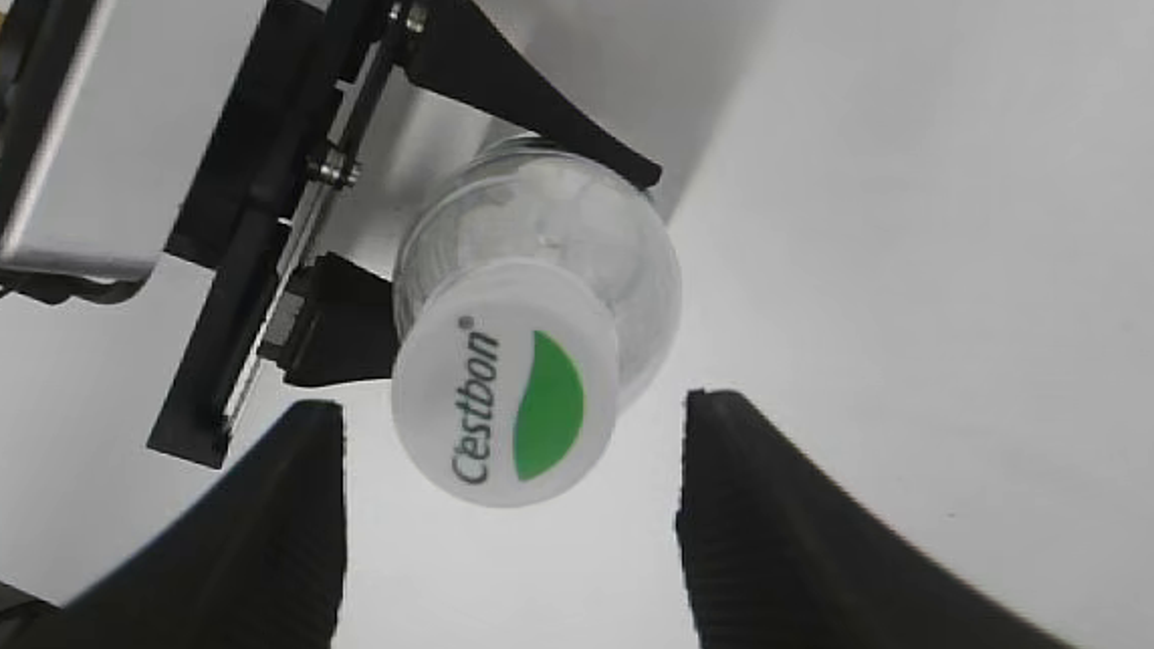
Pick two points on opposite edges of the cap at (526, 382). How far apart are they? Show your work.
Real size: about 3.0 cm
Opposite edges: (392, 382), (616, 382)
Size in pixels = 616 - 392 = 224 px
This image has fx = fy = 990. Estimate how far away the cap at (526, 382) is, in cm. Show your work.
Depth = focal length * real size / size in pixels = 990 * 3.0 / 224 = 13.3 cm
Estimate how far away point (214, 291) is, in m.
0.218
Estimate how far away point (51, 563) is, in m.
0.341
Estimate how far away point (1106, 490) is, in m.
0.303
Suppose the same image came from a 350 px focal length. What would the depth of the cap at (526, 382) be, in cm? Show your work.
Depth = focal length * real size / size in pixels = 350 * 3.0 / 224 = 4.7 cm
